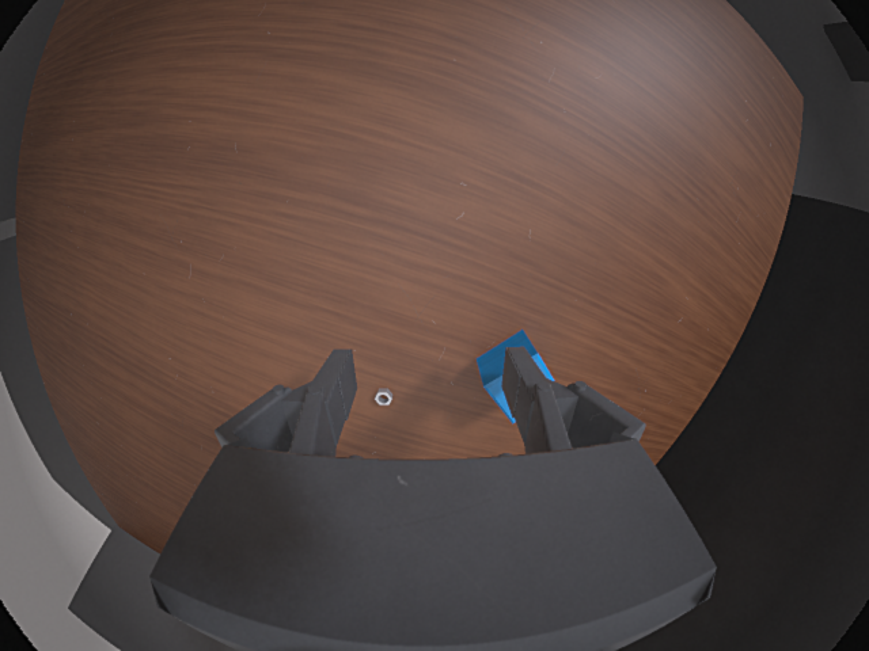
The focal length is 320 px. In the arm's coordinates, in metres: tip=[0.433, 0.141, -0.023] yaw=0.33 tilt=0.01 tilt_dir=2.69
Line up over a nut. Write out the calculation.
Nut: pixel (383, 400)
Spot straight below the gripper: (429, 334)
Gap right in the image ≈ -0.029 m
Gap up in the image ≈ -0.046 m
Image right, in the arm's axes = (cos(yaw), sin(yaw)) = (cos(0.33), sin(0.33)) = (0.946, 0.324)
Image up, in the arm's axes = (-sin(yaw), cos(yaw)) = (-0.324, 0.946)
Move = gap right * image right + gap up * image up = -0.029 * (0.946, 0.324) + (-0.046) * (-0.324, 0.946) = (-0.013, -0.053) m
New position = tip + move = (0.433, 0.141) + (-0.013, -0.053) = (0.420, 0.088) m
Distance to move = sqrt((-0.013)^2 + (-0.053)^2) = 0.055 m
Lined up already (within 0.02 m)? 0.055 >= 0.02, so no
